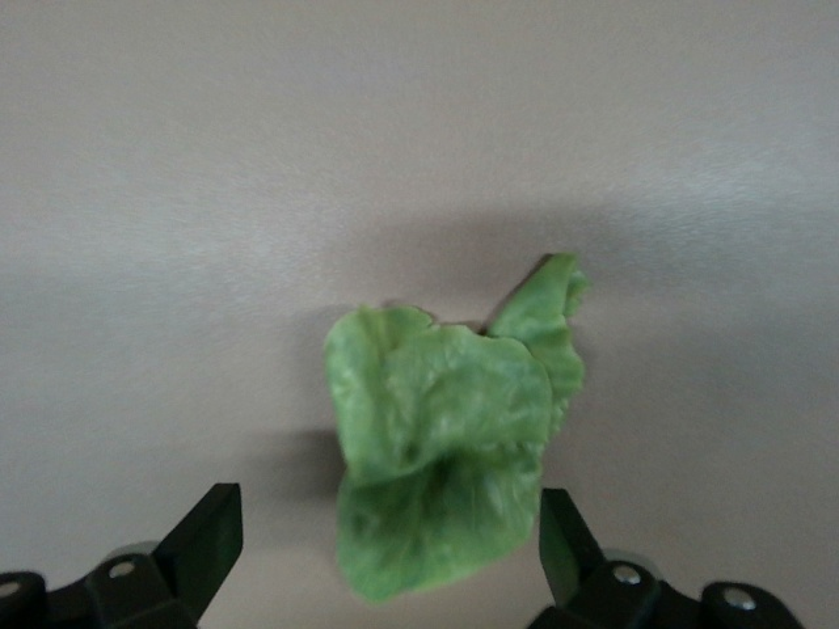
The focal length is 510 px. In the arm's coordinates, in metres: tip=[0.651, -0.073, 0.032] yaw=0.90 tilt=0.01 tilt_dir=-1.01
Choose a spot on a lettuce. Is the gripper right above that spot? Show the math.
Lettuce: at (439, 433)
Where the gripper would land: (391, 512)
Gap right in the image ≈ 0.016 m
Gap up in the image ≈ 0.027 m
Image right, in the arm's axes = (cos(yaw), sin(yaw)) = (cos(0.90), sin(0.90)) = (0.622, 0.783)
Image up, in the arm's axes = (-sin(yaw), cos(yaw)) = (-0.783, 0.622)
Move = gap right × image right + gap up × image up = 0.016 × (0.622, 0.783) + 0.027 × (-0.783, 0.622) = (-0.011, 0.029) m
Goal = tip + move = (0.651, -0.073) + (-0.011, 0.029) = (0.640, -0.044) m
Length of the move = √((-0.011)² + 0.029²) = 0.031 m
Lined up (within 0.02 m)? 0.031 ≥ 0.02, so no
